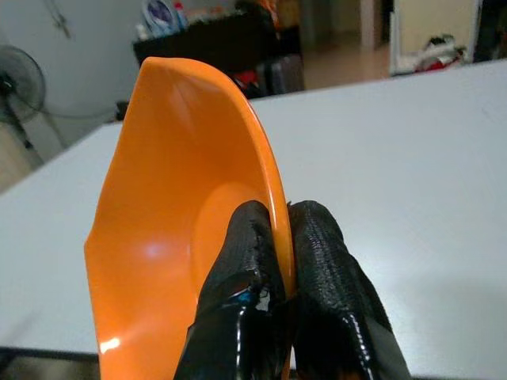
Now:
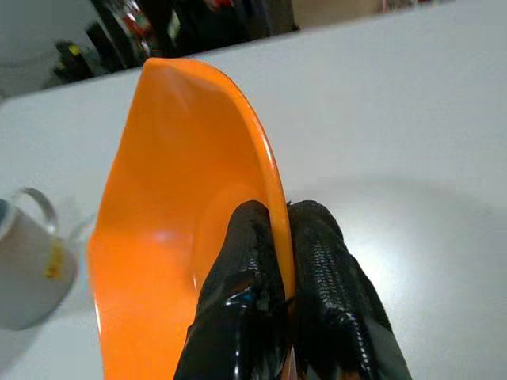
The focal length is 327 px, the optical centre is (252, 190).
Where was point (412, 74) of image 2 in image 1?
[380, 104]
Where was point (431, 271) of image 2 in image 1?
[378, 168]
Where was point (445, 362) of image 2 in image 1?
[379, 191]
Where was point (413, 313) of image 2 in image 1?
[368, 180]
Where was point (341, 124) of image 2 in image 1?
[338, 125]
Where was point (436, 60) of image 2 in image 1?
[394, 98]
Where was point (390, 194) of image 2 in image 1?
[361, 147]
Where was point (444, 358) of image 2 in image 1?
[379, 190]
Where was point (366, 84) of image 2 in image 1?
[353, 108]
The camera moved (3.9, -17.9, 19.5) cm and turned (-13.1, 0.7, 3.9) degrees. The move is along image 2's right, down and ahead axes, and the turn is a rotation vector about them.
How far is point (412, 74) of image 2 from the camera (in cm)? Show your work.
Same point in image 1: (380, 104)
Lens distortion: small
With the camera's turn undone = (380, 104) rotated by (13.1, -0.7, -3.9) degrees = (378, 8)
Shift in y = 8 - 74 = -66 px
Pixels from centre = 8 - 190 = -182 px
Depth = (focal length × move down - pixels from centre × move ahead) / shift = (327 × (-17.9) - (-182) × 19.5) / (-66) = (-5853.3 - (-3549)) / (-66) = -2304.3 / (-66) = 34.9 cm
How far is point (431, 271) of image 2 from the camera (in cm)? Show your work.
Same point in image 1: (378, 168)
Lens distortion: small
With the camera's turn undone = (378, 168) rotated by (13.1, -0.7, -3.9) degrees = (375, 82)
Shift in y = 82 - 271 = -189 px
Pixels from centre = 82 - 190 = -108 px
Depth = (focal length × move down - pixels from centre × move ahead) / shift = (327 × (-17.9) - (-108) × 19.5) / (-189) = (-5853.3 - (-2106)) / (-189) = -3747.3 / (-189) = 19.8 cm
